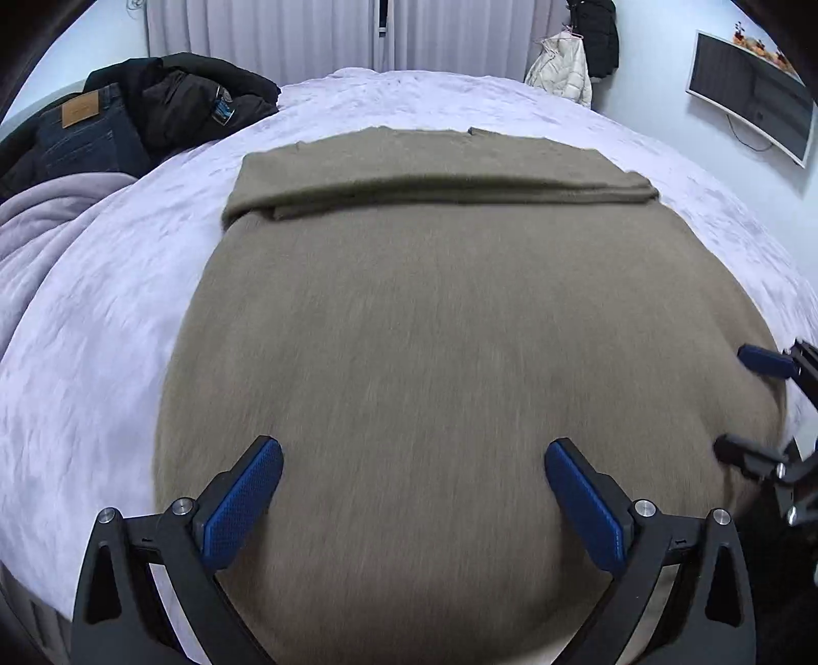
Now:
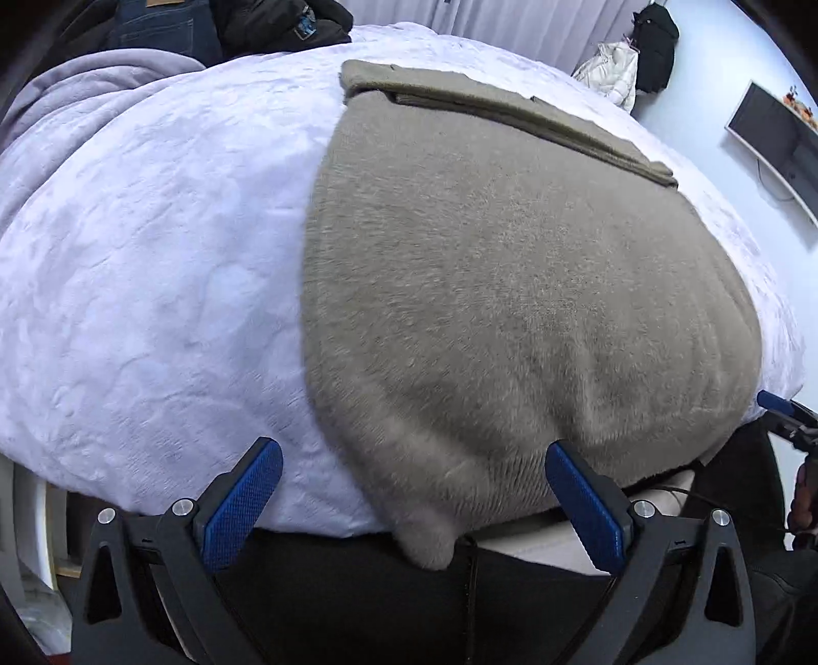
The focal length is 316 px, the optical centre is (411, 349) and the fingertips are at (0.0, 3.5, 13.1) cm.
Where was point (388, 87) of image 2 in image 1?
[263, 202]
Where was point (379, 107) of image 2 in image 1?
[249, 239]
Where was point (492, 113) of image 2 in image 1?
[394, 194]
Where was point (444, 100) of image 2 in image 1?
[330, 198]
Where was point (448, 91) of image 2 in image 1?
[331, 186]
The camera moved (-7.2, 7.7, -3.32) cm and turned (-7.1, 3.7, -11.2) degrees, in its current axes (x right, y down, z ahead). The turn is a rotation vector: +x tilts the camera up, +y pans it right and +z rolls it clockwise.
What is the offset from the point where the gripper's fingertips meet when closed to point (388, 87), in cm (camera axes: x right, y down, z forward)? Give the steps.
In image 1: (263, 202)
Lens distortion: too large to triangulate
Depth by eye ~ 20.0 cm
Right of the camera ~ -2.0 cm
Down from the camera ~ -22.3 cm
From the fingertips = (right, down, depth) - fingertips = (-2.0, -22.3, 20.0) - (0.0, 3.5, 13.1) = (-2.0, -25.8, 6.9) cm
Would closing now pinch that exact spot? no
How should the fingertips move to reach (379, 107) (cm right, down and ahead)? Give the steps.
In image 1: (249, 239)
Lens distortion: too large to triangulate
Depth by eye ~ 19.4 cm
Right of the camera ~ -2.6 cm
Down from the camera ~ -19.0 cm
From the fingertips = (right, down, depth) - fingertips = (-2.6, -19.0, 19.4) - (0.0, 3.5, 13.1) = (-2.6, -22.5, 6.3) cm
Would closing now pinch that exact spot? no
